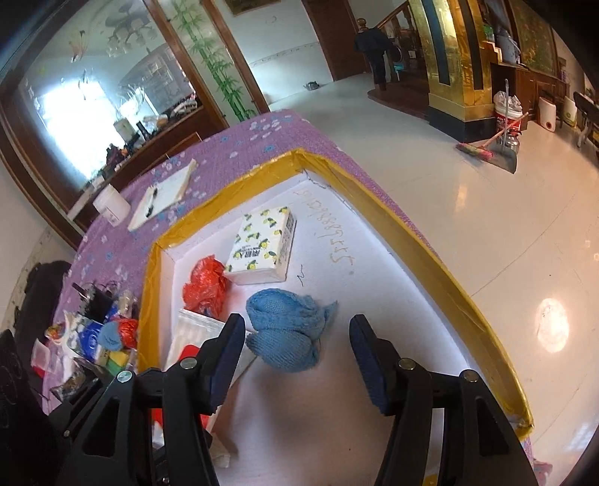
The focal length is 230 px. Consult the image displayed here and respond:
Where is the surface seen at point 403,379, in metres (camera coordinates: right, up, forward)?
(0.039, -0.044, 0.068)

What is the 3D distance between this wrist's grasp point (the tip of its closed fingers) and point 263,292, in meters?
0.027

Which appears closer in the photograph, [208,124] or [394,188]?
[208,124]

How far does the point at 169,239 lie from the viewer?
0.269 meters

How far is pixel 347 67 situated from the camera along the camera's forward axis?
11.091 feet

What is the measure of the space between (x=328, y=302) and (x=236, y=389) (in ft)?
0.328

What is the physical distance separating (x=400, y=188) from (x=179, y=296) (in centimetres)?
138.7

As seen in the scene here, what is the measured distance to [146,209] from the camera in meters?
0.466

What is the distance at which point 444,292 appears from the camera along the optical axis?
0.109m

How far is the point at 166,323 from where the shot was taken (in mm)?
215

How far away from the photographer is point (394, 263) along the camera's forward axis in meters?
0.164

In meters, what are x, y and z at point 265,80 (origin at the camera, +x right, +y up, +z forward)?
(-0.548, 3.315, 3.330)

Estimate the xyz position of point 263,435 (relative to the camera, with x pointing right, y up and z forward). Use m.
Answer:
(-0.023, -0.126, 0.126)

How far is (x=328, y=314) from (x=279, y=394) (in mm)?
69

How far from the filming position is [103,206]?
1.560 ft

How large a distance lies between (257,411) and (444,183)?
1.529m

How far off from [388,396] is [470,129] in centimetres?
211.3

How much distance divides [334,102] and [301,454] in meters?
3.468

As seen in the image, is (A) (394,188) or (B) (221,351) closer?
(B) (221,351)

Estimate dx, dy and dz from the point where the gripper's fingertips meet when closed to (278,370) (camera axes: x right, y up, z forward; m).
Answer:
(-0.013, -0.044, 0.023)

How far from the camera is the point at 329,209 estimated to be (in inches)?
8.92

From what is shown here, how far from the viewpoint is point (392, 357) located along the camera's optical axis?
0.258 feet

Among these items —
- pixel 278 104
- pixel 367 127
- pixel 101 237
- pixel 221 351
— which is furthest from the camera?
pixel 278 104

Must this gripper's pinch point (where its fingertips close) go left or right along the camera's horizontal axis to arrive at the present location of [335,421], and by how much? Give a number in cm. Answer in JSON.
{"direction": "right", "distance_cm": 2.4}

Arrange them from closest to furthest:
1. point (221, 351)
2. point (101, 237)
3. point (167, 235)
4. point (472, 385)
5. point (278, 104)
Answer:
1. point (472, 385)
2. point (221, 351)
3. point (167, 235)
4. point (101, 237)
5. point (278, 104)

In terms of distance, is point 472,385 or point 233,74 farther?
point 233,74

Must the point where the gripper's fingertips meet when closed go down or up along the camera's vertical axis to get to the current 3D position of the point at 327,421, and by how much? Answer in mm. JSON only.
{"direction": "down", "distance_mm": 67}
